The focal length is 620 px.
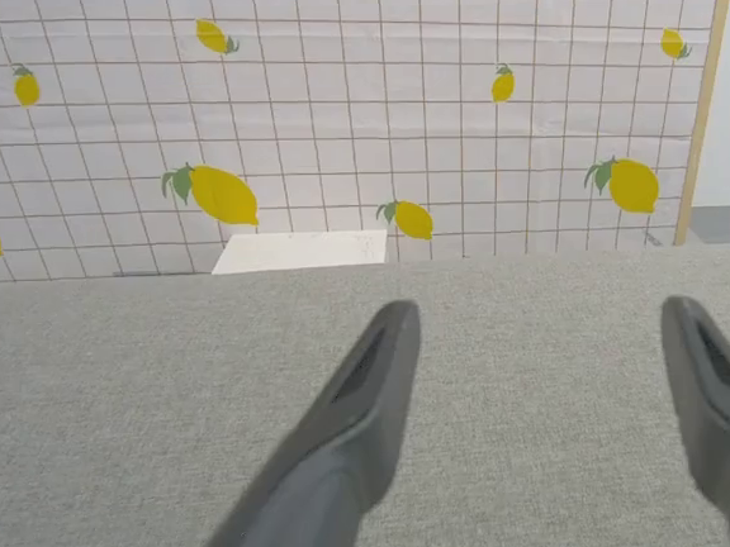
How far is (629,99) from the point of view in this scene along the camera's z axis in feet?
2.718

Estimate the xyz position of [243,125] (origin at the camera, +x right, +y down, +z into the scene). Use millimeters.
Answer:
(-156, -197, 892)

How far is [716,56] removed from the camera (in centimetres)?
78.6

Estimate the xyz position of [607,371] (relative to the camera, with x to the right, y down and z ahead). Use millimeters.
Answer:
(122, 50, 301)

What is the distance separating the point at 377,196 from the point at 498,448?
69.3 cm

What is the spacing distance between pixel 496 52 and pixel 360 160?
0.239 m

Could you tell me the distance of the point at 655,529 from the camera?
220mm

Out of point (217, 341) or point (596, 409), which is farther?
point (217, 341)

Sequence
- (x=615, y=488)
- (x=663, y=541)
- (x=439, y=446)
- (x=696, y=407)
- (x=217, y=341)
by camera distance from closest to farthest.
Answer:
(x=696, y=407) < (x=663, y=541) < (x=615, y=488) < (x=439, y=446) < (x=217, y=341)

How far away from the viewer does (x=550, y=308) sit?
0.358 metres

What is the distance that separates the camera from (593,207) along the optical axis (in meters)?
0.915

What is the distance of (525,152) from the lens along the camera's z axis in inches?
34.68

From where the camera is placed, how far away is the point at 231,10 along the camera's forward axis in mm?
816

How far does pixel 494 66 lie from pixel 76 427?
2.224 feet

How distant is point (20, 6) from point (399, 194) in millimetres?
499

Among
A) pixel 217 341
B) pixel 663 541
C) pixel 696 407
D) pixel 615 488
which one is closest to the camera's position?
pixel 696 407

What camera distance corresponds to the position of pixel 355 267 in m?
0.441

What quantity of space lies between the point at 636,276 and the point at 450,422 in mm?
175

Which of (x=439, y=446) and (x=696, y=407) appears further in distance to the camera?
(x=439, y=446)

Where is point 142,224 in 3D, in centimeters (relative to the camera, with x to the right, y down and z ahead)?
(-30.6, -7.0, 97.9)

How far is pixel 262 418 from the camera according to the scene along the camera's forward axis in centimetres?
31.0

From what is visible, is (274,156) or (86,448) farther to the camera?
(274,156)

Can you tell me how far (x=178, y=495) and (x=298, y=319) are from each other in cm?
12.8
